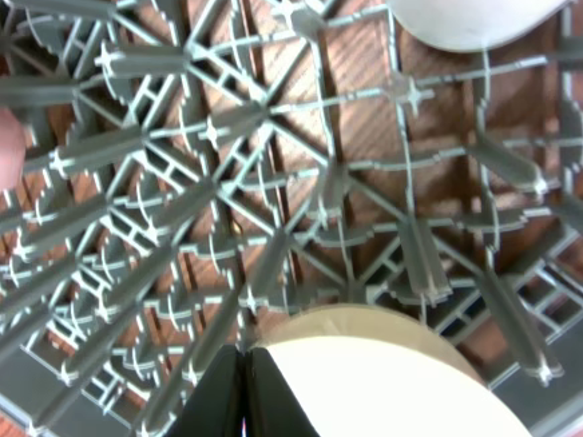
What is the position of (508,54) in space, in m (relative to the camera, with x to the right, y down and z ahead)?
(0.104, -0.080, 0.220)

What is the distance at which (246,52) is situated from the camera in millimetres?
227

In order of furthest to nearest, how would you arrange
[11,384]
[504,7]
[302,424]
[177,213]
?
[11,384]
[177,213]
[504,7]
[302,424]

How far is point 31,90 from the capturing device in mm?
208

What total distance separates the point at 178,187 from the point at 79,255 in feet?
0.303

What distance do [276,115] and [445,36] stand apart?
9.6 cm

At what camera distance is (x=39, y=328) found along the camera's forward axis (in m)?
0.290

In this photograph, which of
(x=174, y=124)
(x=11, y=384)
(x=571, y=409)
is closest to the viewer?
(x=571, y=409)

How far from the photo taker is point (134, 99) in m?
0.243

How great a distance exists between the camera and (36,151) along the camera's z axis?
0.857ft

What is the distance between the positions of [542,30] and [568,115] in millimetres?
43

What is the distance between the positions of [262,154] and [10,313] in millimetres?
165

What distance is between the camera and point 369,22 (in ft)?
0.752

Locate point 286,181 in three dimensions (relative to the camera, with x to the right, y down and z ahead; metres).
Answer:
(-0.003, -0.020, 0.235)

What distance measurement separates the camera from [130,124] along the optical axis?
24.8 centimetres

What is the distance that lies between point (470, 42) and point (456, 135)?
0.063 metres

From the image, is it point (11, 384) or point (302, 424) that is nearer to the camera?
point (302, 424)

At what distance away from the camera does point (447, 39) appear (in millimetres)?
188

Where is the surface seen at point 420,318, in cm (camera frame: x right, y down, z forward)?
(7.4, 5.8, 26.1)

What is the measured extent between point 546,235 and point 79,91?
27.5cm

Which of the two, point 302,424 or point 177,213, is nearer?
point 302,424

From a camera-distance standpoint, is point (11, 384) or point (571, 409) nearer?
point (571, 409)

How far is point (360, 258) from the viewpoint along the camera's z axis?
262 millimetres
